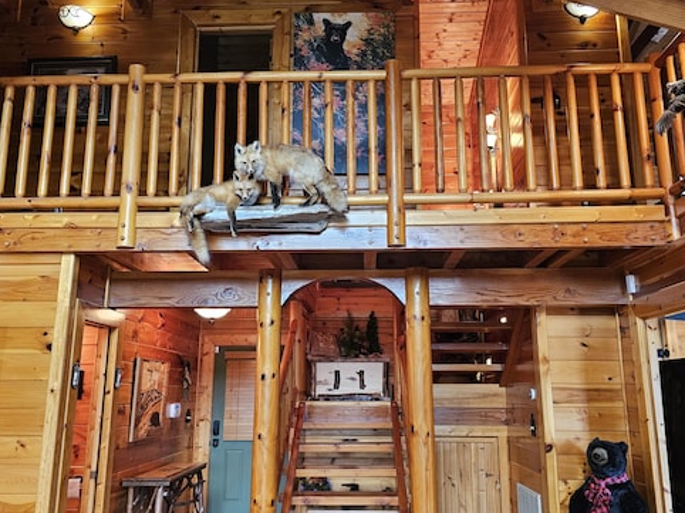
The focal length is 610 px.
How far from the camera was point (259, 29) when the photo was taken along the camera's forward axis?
540 cm

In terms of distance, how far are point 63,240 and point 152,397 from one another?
252cm

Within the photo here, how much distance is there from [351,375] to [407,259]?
7.32 feet

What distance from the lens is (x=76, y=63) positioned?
530 centimetres

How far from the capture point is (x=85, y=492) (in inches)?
181

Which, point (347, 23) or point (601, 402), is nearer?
point (601, 402)

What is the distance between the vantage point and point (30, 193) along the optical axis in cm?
519

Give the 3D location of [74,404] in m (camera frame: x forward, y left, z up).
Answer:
(3.84, 1.70, -0.94)

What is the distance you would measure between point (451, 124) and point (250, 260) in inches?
215

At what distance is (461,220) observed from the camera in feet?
11.5

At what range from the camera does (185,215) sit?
343 cm

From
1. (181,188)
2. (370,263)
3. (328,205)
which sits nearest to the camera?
(328,205)

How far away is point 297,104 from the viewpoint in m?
5.22

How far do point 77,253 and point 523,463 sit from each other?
155 inches

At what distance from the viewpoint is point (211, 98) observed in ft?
20.2

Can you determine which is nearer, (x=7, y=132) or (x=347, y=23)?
(x=7, y=132)

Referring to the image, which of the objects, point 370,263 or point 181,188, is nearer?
point 370,263

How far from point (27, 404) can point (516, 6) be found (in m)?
4.56

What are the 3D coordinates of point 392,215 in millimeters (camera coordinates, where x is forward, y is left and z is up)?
(3456, -286, 233)

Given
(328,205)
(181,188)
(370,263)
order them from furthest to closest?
(181,188)
(370,263)
(328,205)

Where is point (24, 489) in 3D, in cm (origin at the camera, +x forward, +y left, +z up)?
(346, 182, -134)

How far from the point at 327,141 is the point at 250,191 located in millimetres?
570

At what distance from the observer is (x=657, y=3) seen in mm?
2110
